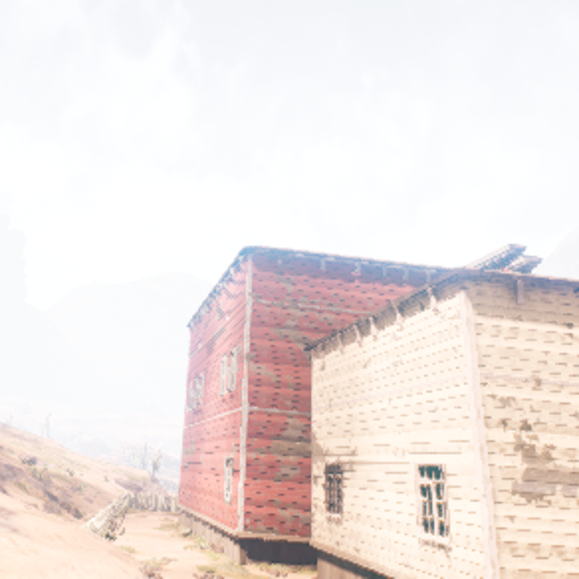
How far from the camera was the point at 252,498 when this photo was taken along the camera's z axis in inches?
925

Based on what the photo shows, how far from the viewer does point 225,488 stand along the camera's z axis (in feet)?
84.9

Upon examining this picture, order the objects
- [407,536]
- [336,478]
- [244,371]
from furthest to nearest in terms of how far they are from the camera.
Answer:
[244,371]
[336,478]
[407,536]

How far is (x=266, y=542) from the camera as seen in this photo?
23.4 meters

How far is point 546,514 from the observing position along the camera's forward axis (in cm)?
1380

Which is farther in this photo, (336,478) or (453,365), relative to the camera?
(336,478)

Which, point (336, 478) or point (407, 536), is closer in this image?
point (407, 536)

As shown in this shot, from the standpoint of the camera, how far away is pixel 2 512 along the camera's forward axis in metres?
11.9

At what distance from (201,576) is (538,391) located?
1115cm

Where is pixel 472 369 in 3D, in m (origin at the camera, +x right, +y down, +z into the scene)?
(3.52, 1.48, 14.10)

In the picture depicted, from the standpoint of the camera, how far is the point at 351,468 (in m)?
19.7

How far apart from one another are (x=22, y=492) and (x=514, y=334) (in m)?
26.6

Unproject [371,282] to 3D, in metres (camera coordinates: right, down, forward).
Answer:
(3.07, -0.46, 26.90)

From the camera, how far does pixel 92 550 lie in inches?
474

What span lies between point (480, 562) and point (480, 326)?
4.37 metres

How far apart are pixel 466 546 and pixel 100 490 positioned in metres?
36.7

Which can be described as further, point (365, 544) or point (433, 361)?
point (365, 544)

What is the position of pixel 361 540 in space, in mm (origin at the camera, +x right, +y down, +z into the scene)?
(1655, 6451, 18698)

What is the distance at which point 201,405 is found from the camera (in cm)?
3316

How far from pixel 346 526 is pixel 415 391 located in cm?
568

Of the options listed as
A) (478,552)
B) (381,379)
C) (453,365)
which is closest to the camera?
(478,552)

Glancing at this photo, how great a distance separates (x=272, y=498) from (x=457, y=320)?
11908mm

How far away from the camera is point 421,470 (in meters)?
16.1
